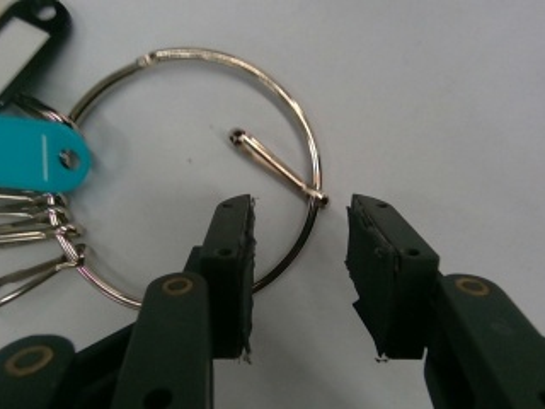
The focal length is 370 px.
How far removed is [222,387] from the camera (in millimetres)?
128

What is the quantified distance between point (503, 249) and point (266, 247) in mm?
82

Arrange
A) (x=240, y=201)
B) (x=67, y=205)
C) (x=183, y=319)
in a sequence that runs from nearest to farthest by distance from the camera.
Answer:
(x=183, y=319), (x=240, y=201), (x=67, y=205)

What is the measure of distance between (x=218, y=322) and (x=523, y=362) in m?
0.052

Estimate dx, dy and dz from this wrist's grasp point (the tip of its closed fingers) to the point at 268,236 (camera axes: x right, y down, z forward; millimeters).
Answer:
(-10, 4, 14)

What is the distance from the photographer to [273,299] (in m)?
0.127

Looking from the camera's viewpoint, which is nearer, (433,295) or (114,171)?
(433,295)

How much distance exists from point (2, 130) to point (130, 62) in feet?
0.145

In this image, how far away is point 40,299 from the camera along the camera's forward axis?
0.415 feet

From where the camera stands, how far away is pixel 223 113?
0.125 metres

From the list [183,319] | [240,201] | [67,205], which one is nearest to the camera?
[183,319]

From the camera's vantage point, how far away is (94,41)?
12.4 centimetres

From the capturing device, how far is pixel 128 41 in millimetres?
124

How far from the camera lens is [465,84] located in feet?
0.412

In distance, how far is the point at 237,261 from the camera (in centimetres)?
7.3

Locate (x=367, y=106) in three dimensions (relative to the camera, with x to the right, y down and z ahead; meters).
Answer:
(0.032, -0.033, 0.125)

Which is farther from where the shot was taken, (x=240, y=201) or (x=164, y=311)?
(x=240, y=201)

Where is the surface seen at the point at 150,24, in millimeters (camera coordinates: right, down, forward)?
(-41, -61, 124)

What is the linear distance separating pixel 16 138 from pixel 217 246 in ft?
0.254

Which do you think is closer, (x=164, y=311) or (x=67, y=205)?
(x=164, y=311)

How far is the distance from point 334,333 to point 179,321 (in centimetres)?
8.1

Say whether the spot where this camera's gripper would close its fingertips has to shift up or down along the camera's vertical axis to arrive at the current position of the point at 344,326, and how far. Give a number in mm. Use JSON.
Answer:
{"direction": "down", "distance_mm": 36}

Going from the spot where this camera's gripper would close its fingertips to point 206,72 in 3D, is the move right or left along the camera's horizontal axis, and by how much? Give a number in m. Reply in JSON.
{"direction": "left", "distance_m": 0.030}

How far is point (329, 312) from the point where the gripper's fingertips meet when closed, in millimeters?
36

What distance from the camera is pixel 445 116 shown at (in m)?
0.126

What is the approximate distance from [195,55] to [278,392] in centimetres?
11.9

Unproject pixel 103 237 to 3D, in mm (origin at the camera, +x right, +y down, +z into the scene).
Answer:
(-58, 11, 126)
